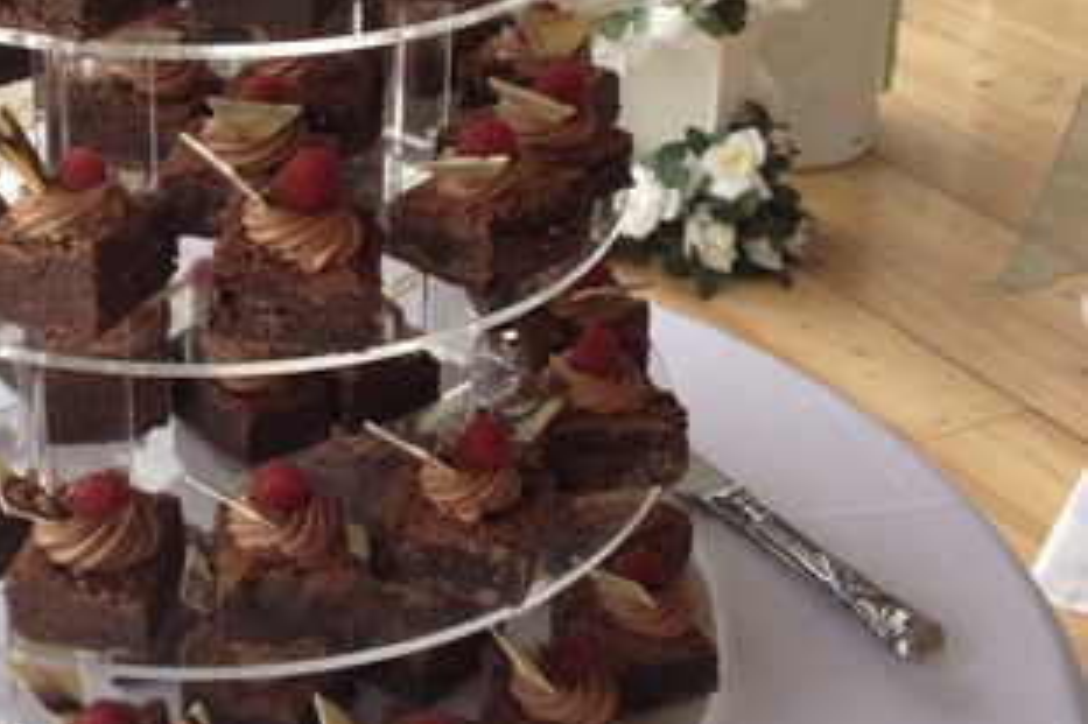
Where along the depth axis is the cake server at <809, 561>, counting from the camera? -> Looks like 130.6 centimetres.
